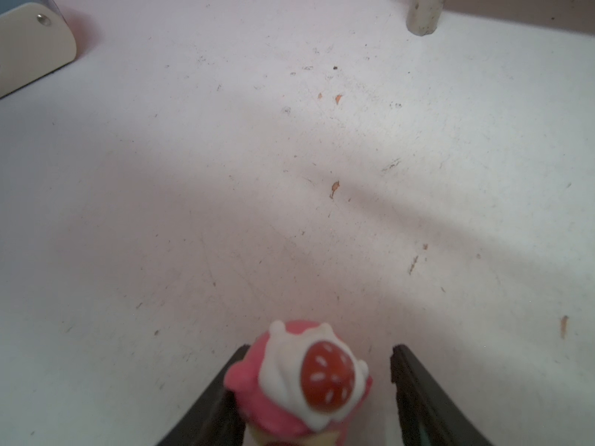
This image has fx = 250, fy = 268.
Which is at a greater distance from the camera, the white table located at (194, 193) or the spot at pixel (454, 206)?
A. the spot at pixel (454, 206)
B. the white table located at (194, 193)
Answer:
B
Need depth of the spot at pixel (450, 250) from the camera.
A. 12 cm
B. 30 cm
C. 7 cm
D. 19 cm
Answer:
A
How much more distant from the viewpoint is the spot at pixel (289, 126) than the spot at pixel (500, 220)?
A. 4 cm
B. 2 cm
C. 1 cm
Answer:
A
Estimate the distance from the camera to the spot at pixel (586, 29).
A. 16 cm
B. 9 cm
Answer:
A
